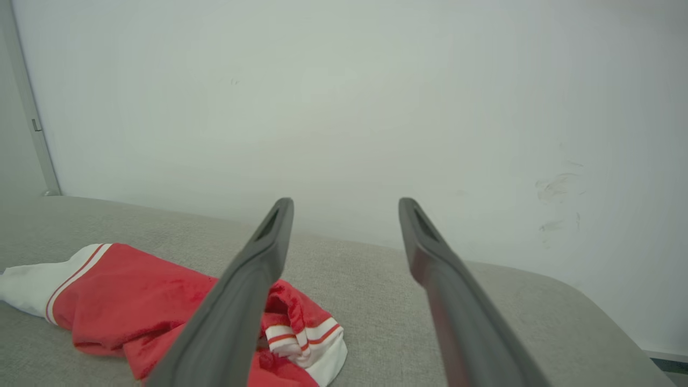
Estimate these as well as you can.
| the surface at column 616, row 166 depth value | 52 cm |
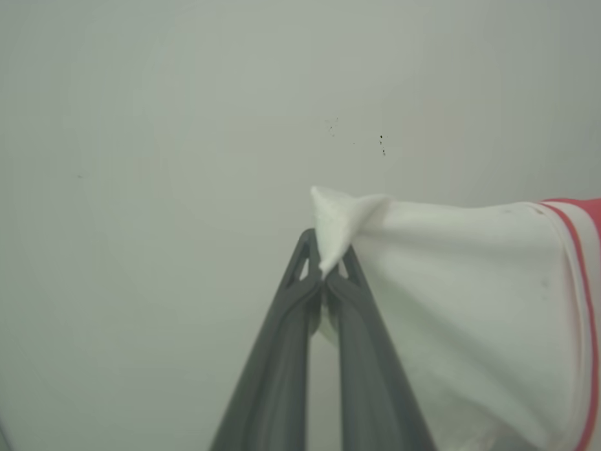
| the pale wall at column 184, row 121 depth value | 52 cm |
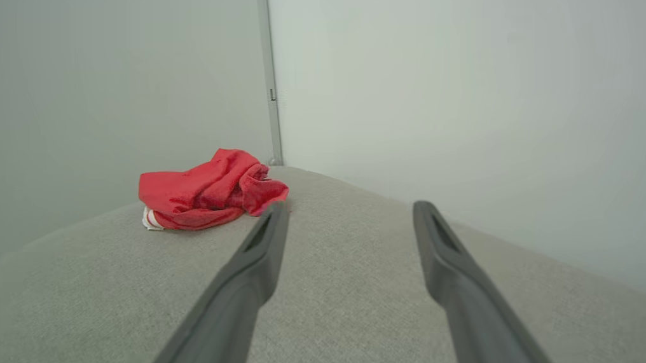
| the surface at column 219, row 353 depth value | 6 cm |
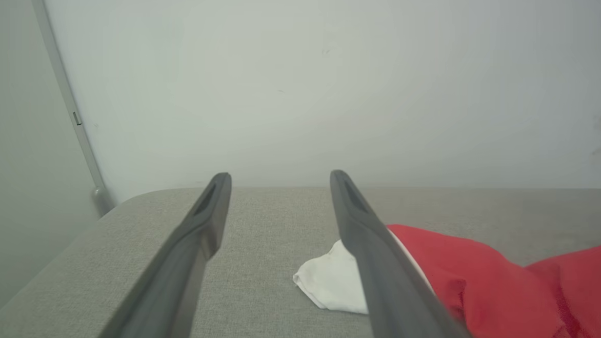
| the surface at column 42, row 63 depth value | 51 cm |
